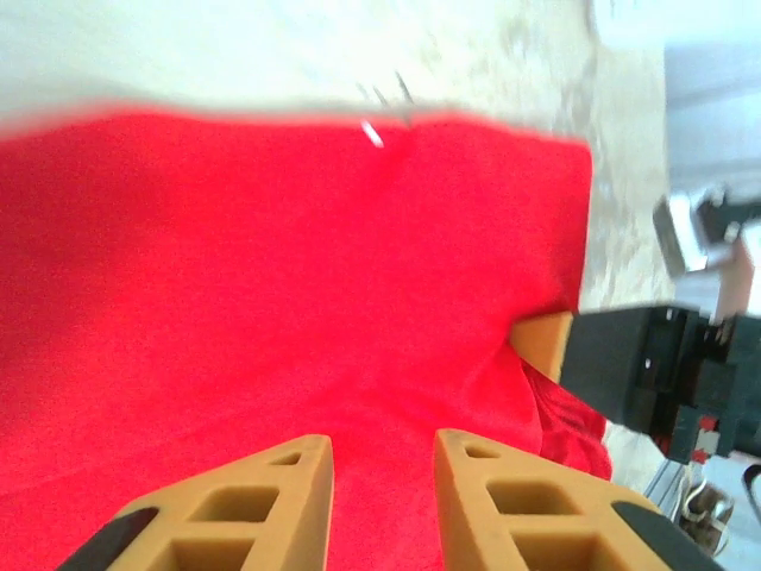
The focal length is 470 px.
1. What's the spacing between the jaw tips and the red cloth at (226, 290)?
Approximately 8.4 centimeters.
